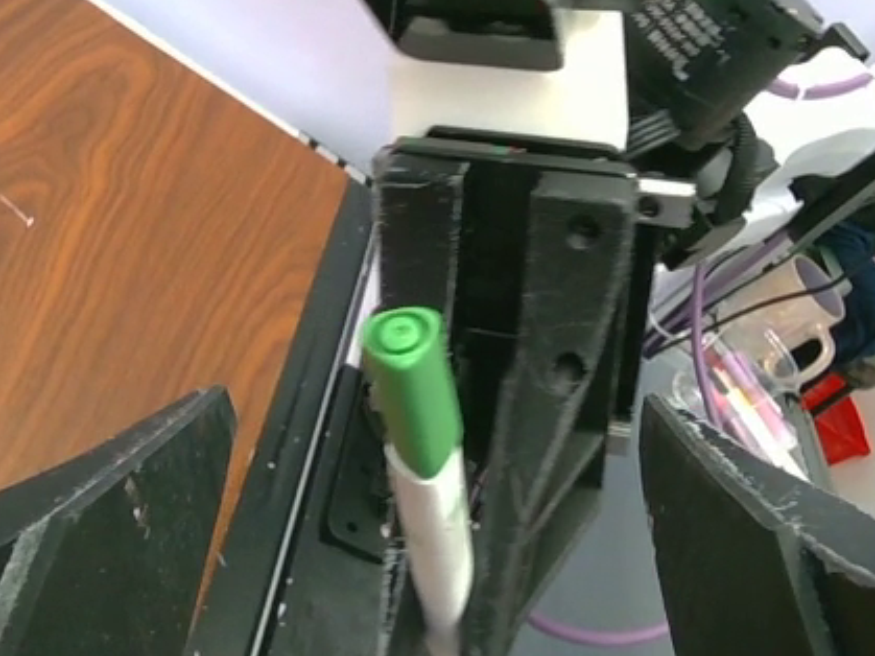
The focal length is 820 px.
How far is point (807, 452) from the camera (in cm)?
89.9
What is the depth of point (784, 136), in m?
0.389
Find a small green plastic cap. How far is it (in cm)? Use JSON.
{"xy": [406, 360], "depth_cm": 12.2}
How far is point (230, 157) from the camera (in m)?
0.602
